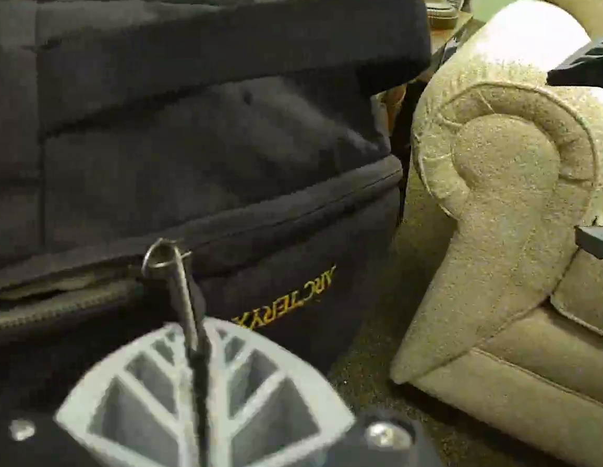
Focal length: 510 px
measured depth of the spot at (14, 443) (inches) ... 2.6
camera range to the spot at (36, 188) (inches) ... 5.3
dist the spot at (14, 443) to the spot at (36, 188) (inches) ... 3.4
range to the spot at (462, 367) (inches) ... 34.6
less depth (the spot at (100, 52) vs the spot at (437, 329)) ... spot at (100, 52)
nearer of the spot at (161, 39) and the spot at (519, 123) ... spot at (161, 39)
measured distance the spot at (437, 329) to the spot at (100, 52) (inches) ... 31.6
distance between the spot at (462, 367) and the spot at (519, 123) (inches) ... 16.5
